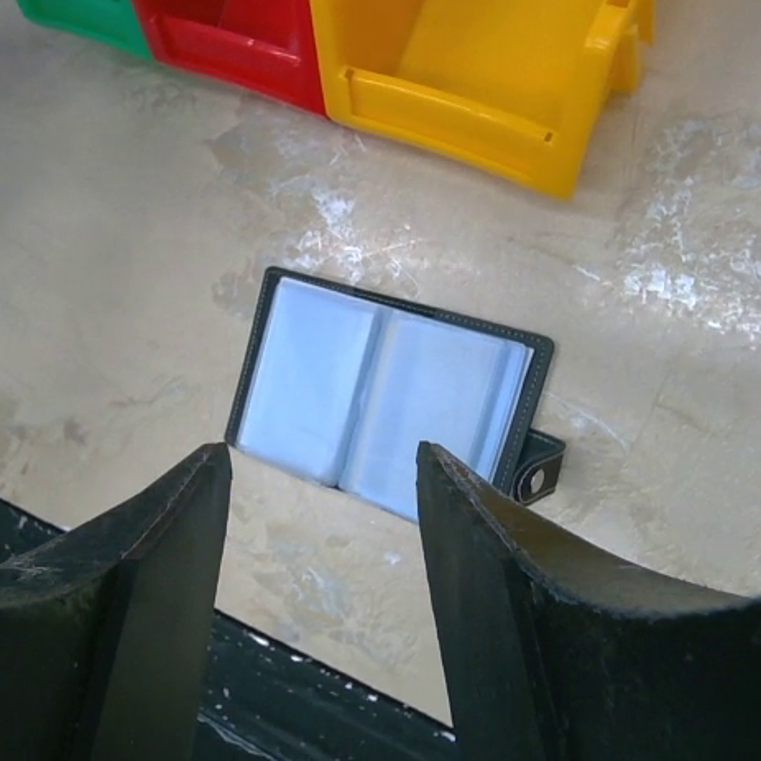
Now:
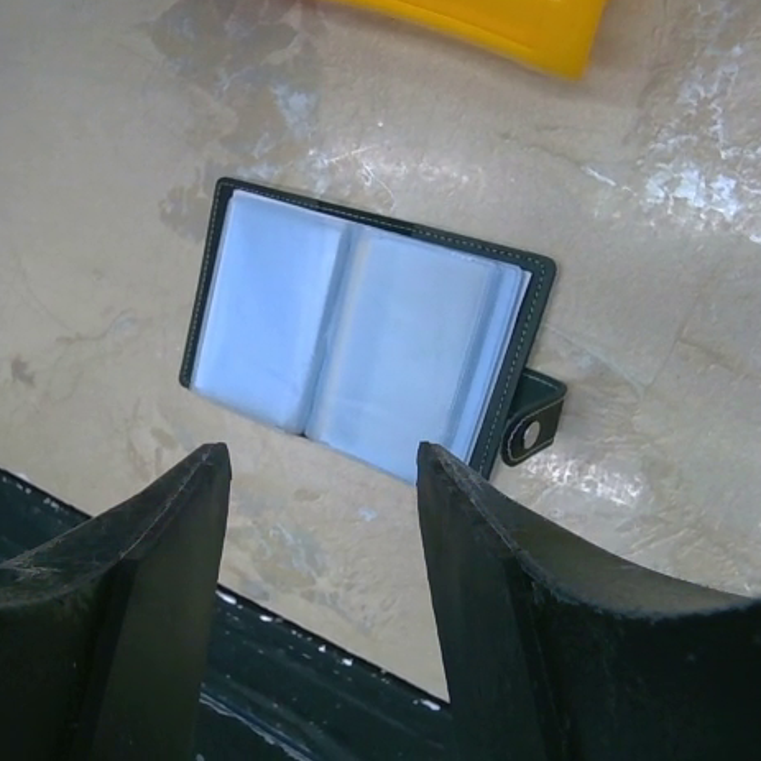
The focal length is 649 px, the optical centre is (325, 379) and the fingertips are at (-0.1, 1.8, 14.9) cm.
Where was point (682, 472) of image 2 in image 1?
[664, 516]
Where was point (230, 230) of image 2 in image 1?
[277, 310]
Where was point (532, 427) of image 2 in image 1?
[538, 474]
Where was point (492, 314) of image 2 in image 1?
[501, 383]
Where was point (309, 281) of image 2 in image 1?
[346, 354]
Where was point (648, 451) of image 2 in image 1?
[635, 498]
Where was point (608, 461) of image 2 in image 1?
[602, 507]
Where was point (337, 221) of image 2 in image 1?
[370, 304]
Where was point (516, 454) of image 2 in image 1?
[525, 497]
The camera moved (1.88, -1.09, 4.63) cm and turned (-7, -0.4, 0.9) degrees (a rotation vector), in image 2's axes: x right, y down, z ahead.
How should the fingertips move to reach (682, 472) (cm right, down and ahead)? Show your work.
In image 1: (664, 516)
Lens distortion: small
Without the rotation = (664, 516) rotated by (7, 0.4, -0.9) degrees = (665, 430)
Disparity in y = 430 - 472 = -42 px
Pixels from centre = 430 - 379 = 51 px
Depth = (focal length * move down - pixels from centre * move ahead) / disparity = (649 * (-1.09) - 51 * 4.63) / (-42) = (-707.41 - 236.13) / (-42) = -943.54 / (-42) = 22.5 cm
Right of the camera = (x - centre x) * depth / focal length = (682 - 325) * 22.5 / 649 = 12.4 cm
Down from the camera = (y - centre y) * depth / focal length = (472 - 379) * 22.5 / 649 = 3.2 cm
From the fingertips = (right, down, depth) - fingertips = (12.4, 3.2, 22.5) - (-0.1, 1.8, 14.9) = (12.5, 1.4, 7.6) cm
Between the fingers? no
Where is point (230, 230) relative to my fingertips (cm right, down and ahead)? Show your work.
In image 1: (277, 310)
Lens distortion: small
Without the rotation = (277, 310) rotated by (7, 0.4, -0.9) degrees = (279, 229)
Disparity in x = 279 - 230 = 49 px
Pixels from centre = 279 - 325 = -46 px
Depth = (focal length * move right - pixels from centre * move ahead) / disparity = (649 * 1.88 - (-46) * 4.63) / 49 = (1220.12 - (-212.98)) / 49 = 1433.1 / 49 = 29.2 cm
Right of the camera = (x - centre x) * depth / focal length = (230 - 325) * 29.2 / 649 = -4.3 cm
Down from the camera = (y - centre y) * depth / focal length = (230 - 379) * 29.2 / 649 = -6.7 cm
From the fingertips = (right, down, depth) - fingertips = (-4.3, -6.7, 29.2) - (-0.1, 1.8, 14.9) = (-4.2, -8.5, 14.3) cm
Between the fingers? no
